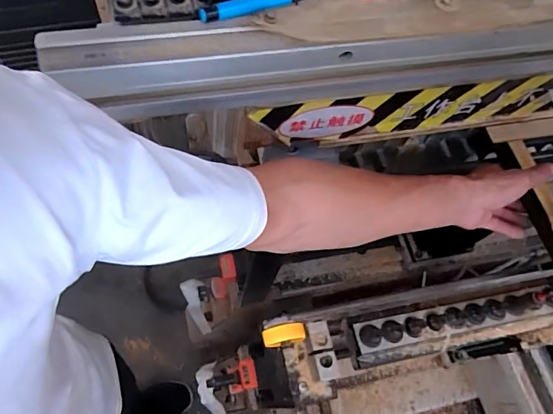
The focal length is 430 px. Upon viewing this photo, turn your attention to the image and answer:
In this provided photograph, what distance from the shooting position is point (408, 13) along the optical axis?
1.207 ft

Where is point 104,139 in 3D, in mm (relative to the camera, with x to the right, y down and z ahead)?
(-99, -39, 239)

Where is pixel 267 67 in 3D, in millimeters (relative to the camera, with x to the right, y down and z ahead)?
(-9, -122, 365)

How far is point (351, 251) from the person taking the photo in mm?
1052

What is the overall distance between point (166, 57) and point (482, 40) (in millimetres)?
285

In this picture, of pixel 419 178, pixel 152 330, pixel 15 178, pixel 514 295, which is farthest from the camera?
pixel 152 330

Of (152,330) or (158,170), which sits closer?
(158,170)

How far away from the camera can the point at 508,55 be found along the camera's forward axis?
437mm

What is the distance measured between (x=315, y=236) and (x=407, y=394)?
122.9 centimetres

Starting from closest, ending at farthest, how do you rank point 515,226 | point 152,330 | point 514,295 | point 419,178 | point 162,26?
point 162,26 < point 419,178 < point 515,226 < point 514,295 < point 152,330

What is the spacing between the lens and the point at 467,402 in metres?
1.521

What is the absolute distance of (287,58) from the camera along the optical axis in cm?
36.1

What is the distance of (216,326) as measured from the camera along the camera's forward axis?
4.187ft

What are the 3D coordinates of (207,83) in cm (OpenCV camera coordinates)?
(-6.2, -10.9, 36.8)

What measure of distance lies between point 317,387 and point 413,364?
50.9 centimetres

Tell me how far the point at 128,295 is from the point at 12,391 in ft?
4.374

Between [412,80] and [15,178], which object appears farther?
[412,80]

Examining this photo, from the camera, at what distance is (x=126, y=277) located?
4.920ft

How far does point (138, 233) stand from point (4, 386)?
0.104 m

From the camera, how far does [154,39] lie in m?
0.328

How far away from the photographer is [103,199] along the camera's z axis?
9.45 inches

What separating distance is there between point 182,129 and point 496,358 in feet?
4.067

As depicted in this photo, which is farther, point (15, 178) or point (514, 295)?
point (514, 295)
